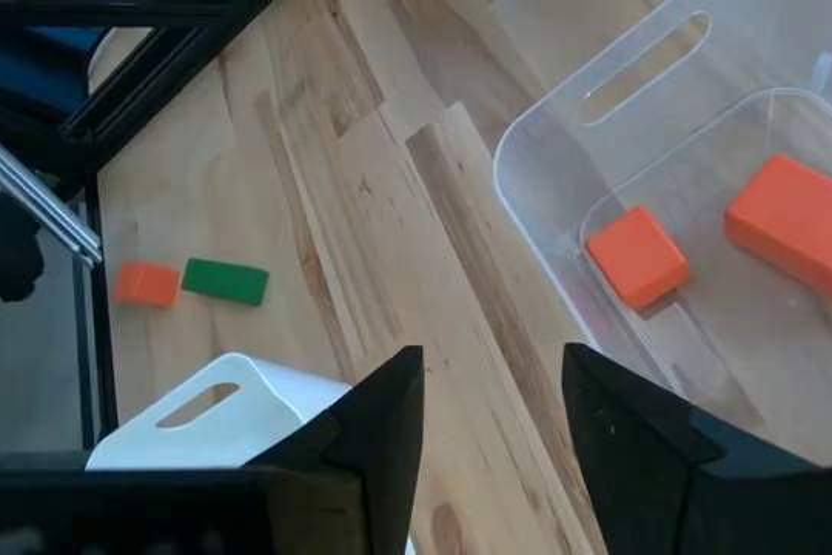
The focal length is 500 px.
In the photo, does the orange block located at (638, 259) need to be moved right or left to come in line with the stationary gripper?

Left

For the gripper to distance itself from the green block located at (221, 279), does it need to move left or right?

Right

If the green block located at (221, 279) were pushed to the orange block located at (638, 259), would it move closer to the viewer or farther from the viewer?

Closer

